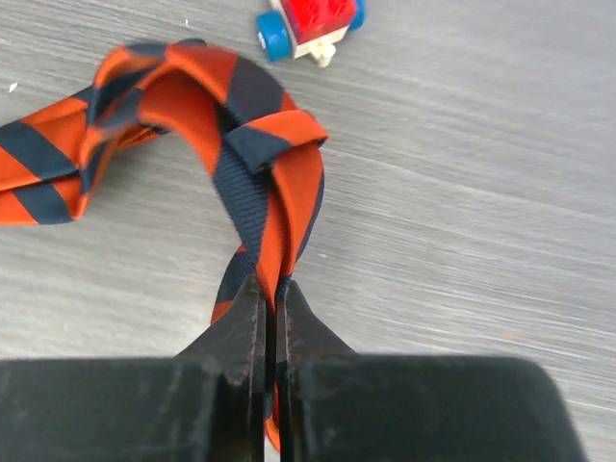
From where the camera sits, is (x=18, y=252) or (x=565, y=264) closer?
(x=18, y=252)

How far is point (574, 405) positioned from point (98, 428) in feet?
1.169

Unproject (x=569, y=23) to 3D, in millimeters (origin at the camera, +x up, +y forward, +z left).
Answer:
(137, 286, -172)

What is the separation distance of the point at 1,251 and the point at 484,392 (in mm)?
293

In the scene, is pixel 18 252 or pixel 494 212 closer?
pixel 18 252

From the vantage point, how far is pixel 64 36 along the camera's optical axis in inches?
9.54

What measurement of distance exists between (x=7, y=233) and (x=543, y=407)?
0.963ft

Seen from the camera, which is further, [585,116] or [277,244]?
[585,116]

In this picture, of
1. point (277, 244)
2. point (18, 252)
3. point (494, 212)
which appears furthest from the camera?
point (494, 212)

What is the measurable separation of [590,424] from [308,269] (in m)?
0.232

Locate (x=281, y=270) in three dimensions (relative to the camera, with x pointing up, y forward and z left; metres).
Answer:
(-0.012, 0.121, 0.008)

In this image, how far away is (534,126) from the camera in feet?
0.940

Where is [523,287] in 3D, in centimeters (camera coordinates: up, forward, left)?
(-3.9, 29.1, -14.6)

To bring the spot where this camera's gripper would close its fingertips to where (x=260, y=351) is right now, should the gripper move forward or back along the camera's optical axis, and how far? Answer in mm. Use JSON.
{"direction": "back", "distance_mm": 68}

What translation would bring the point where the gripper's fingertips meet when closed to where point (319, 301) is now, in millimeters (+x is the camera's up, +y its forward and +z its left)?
(-26, 124, -19)

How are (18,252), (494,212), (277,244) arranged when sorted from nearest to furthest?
1. (277,244)
2. (18,252)
3. (494,212)

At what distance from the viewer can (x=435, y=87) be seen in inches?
10.85

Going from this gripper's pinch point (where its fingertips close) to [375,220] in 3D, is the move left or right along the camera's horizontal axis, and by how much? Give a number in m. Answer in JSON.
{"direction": "right", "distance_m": 0.056}

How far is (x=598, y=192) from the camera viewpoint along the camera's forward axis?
295 millimetres

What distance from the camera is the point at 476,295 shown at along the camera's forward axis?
0.287 m

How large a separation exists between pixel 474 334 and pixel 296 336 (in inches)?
9.26

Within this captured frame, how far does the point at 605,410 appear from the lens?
1.000 feet

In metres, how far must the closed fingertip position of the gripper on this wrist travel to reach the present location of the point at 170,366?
0.117

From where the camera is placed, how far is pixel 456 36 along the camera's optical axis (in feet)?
0.905

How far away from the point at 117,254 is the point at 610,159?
1.096ft

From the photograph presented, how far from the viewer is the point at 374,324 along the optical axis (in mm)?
279

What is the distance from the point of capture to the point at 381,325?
28.0 cm
